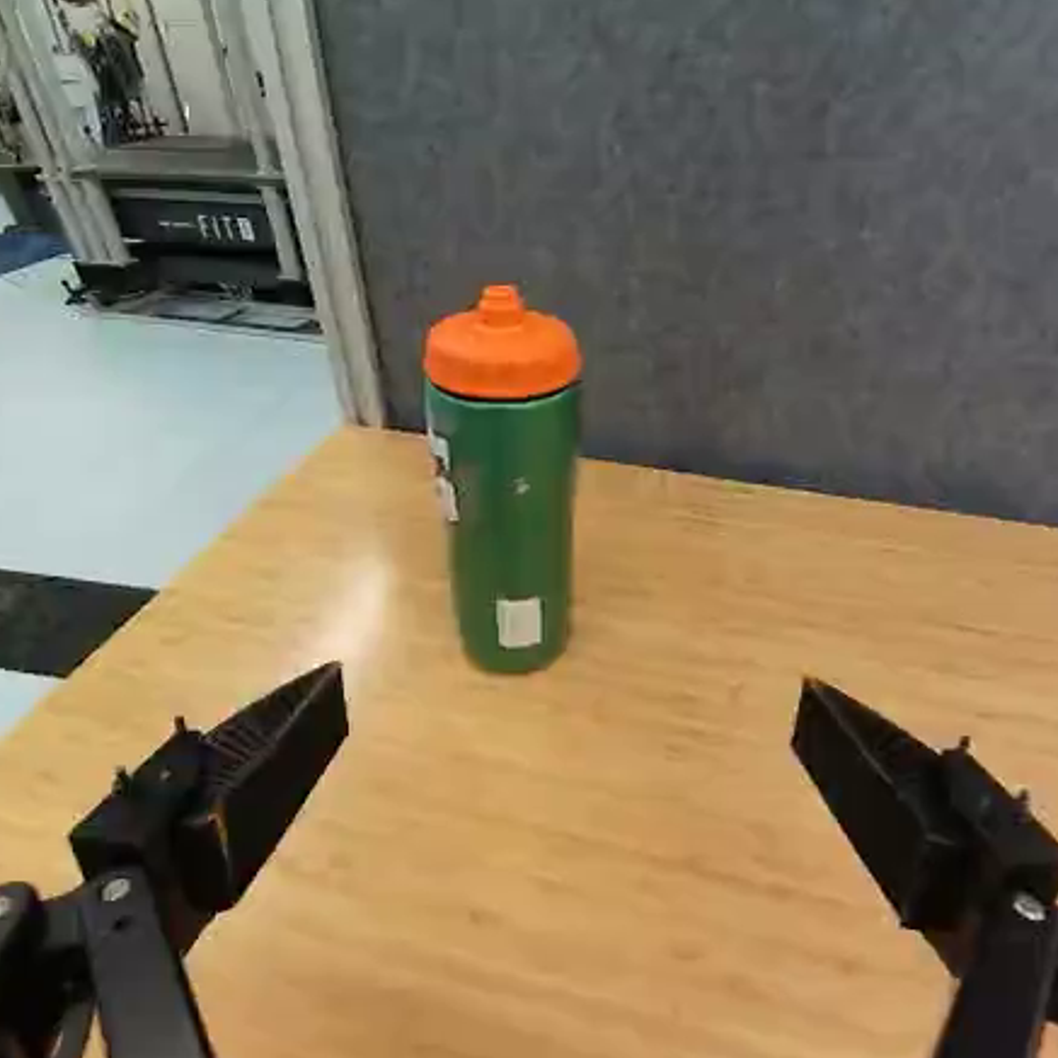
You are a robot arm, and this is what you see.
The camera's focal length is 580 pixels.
From this photo, how wide is the bottle? Use a full sentence.

The bottle is roughly 0.066 m across.

